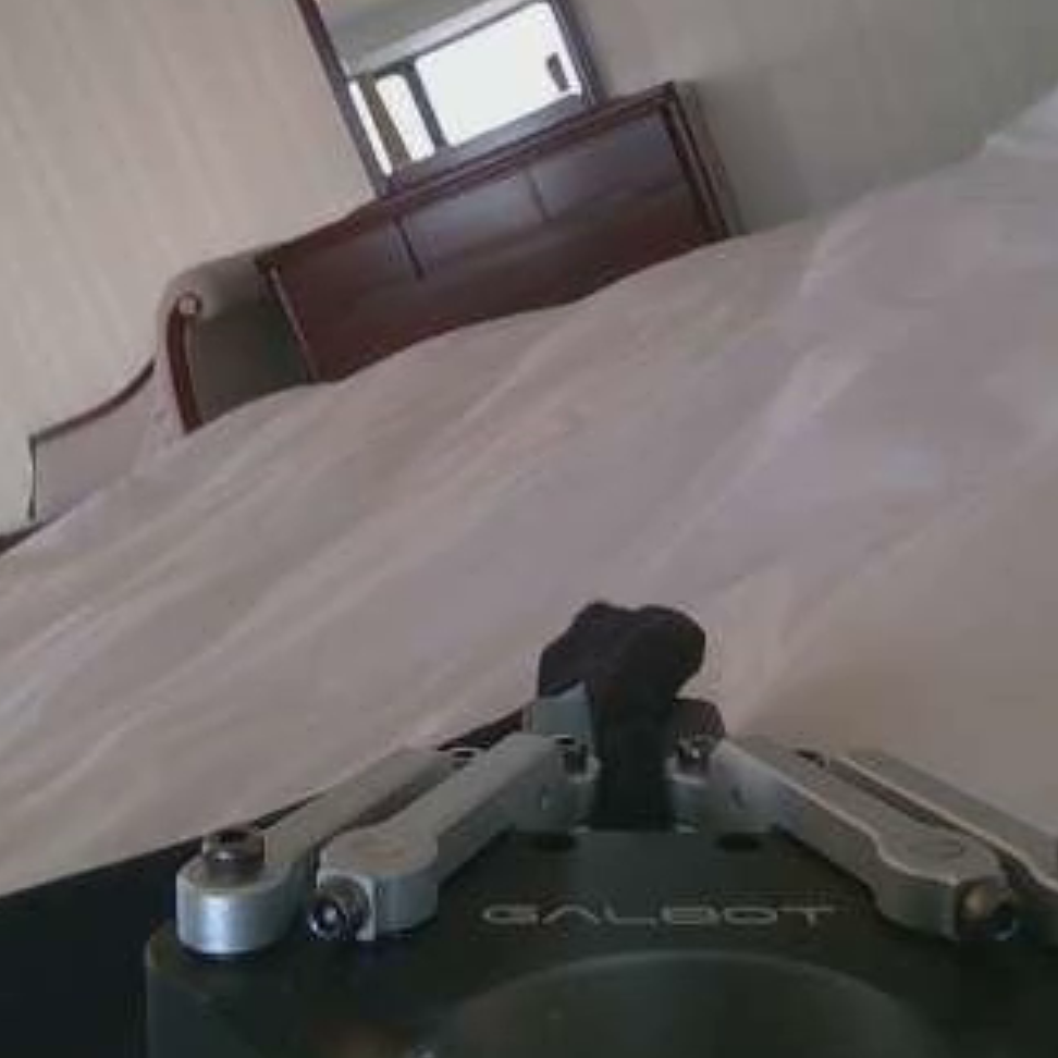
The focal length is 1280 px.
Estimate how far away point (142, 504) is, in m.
1.339
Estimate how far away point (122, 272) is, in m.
3.927
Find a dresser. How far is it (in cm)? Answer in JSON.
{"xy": [520, 230], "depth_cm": 317.0}
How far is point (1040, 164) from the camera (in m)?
1.137
